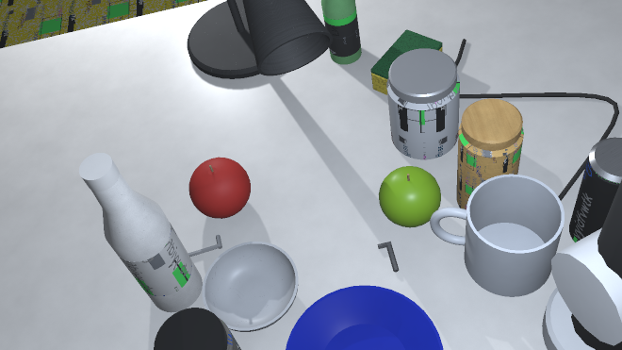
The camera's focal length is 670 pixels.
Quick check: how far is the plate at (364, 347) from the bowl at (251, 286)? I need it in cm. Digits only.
14.4

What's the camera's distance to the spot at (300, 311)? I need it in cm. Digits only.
72.6

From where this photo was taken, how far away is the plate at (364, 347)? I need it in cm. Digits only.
68.8

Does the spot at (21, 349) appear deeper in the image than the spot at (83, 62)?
nope

